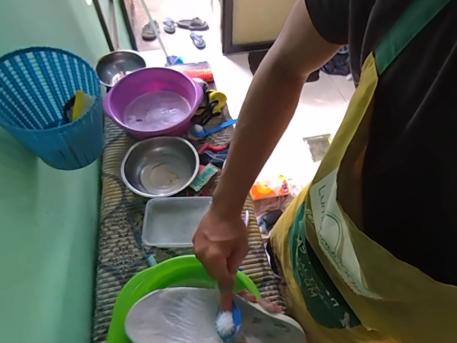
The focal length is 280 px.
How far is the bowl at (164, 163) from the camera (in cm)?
76.8
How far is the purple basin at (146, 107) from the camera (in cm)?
86.6
